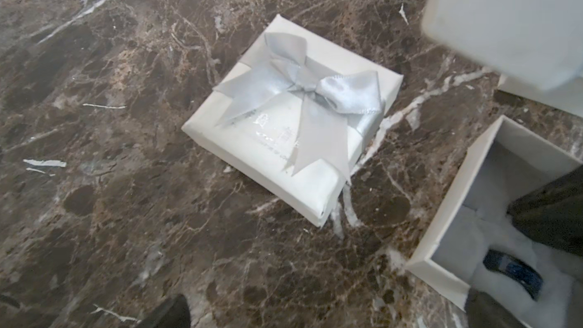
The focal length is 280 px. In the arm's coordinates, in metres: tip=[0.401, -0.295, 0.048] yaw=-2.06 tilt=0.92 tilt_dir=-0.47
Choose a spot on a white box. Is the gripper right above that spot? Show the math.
White box: pixel (254, 142)
Going straight down, the gripper lands at: (329, 303)
Error right in the picture ~ -0.031 m
Error up in the picture ~ 0.057 m
Picture right, in the arm's axes = (cos(yaw), sin(yaw)) = (cos(-2.06), sin(-2.06)) = (-0.470, -0.883)
Picture up, in the arm's axes = (-sin(yaw), cos(yaw)) = (0.883, -0.470)
Move = error right * picture right + error up * picture up = -0.031 * (-0.470, -0.883) + 0.057 * (0.883, -0.470) = (0.065, 0.001) m
Target = tip + move = (0.401, -0.295) + (0.065, 0.001) = (0.466, -0.294) m
Distance to move = sqrt(0.065**2 + 0.001**2) = 0.065 m
Lined up (within 0.02 m)? 0.065 >= 0.02, so no
